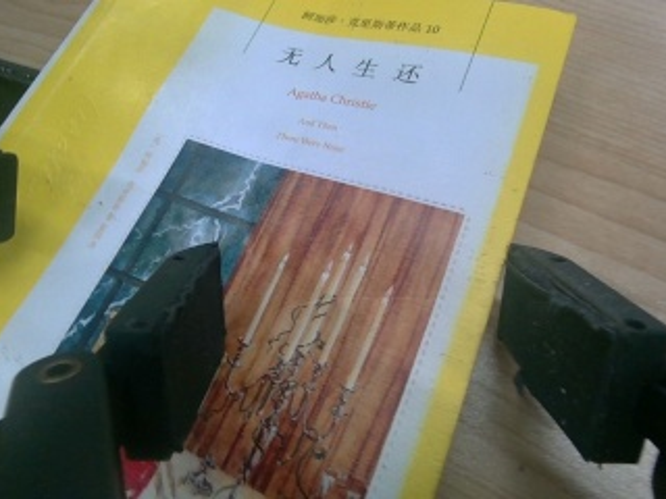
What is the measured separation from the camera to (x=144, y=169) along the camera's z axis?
11.2cm

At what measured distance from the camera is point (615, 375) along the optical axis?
0.209 ft

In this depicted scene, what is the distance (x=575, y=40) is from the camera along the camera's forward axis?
14.8 cm

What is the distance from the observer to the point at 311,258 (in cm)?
9.7

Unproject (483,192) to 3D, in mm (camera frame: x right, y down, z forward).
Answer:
(32, -12, 97)

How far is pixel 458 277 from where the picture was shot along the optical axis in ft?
0.300

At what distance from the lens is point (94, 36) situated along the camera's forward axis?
0.137 meters

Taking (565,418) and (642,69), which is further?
(642,69)

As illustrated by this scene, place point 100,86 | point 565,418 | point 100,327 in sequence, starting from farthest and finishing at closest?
1. point 100,86
2. point 100,327
3. point 565,418

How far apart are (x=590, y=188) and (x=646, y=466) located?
7.1cm

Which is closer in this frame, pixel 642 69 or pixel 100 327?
pixel 100 327

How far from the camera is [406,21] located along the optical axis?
0.121 metres

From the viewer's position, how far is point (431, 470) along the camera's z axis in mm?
80

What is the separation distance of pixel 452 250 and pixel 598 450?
0.042 m

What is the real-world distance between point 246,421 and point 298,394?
1.1 cm

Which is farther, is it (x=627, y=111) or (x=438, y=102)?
(x=627, y=111)

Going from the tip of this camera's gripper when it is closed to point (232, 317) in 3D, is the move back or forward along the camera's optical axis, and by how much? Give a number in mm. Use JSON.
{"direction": "back", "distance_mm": 18}

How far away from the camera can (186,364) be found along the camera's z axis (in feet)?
0.237

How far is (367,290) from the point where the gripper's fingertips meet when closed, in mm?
19

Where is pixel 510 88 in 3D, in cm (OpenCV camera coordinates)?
(4.1, -3.7, 10.5)

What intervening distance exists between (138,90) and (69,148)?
0.081ft

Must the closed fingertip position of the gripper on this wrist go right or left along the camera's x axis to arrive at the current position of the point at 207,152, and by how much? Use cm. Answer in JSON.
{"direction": "left", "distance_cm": 3.8}

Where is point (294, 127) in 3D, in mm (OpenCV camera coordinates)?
(-10, -30, 111)

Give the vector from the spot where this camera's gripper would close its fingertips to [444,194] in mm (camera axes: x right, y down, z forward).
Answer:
(18, -20, -14)

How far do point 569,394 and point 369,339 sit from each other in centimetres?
3.5

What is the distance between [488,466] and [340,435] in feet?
0.132

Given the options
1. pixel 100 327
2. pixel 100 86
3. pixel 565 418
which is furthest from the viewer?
pixel 100 86
